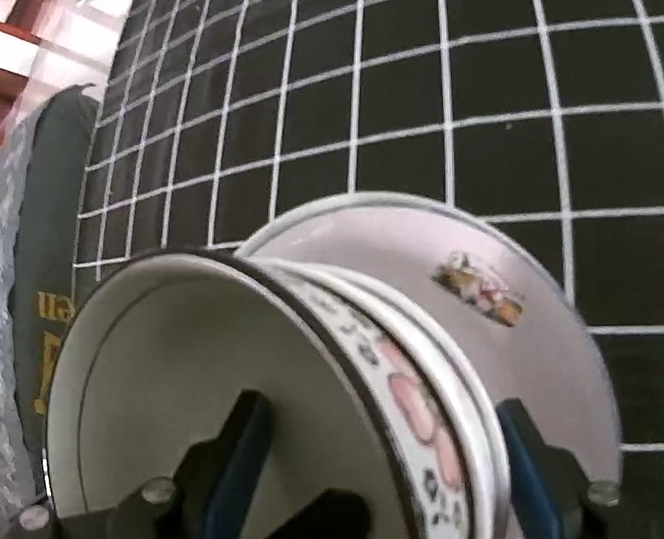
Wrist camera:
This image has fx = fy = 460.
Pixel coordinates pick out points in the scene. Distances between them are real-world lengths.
- How much distance lies between point column 357, row 495 and point column 141, row 518, point to point? A rough figure will do. Answer in a sentence.
- The distance is about 0.07 m.
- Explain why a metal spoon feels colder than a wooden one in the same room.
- Metal conducts heat away from your hand faster than wood does.
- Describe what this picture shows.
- A gripper's dark fingers are around the side of a white bowl-like dish with a patterned band, in front of a pale plate on a black surface with a white grid.
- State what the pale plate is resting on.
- The plate is on a black surface with white grid lines.
- what is distance between point column 270, row 120 and the grid tablecloth located at column 602, row 44
A rough figure will do. Tell me briefly.
- About 0.18 m apart.
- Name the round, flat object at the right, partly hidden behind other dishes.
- A pale pinkish plate
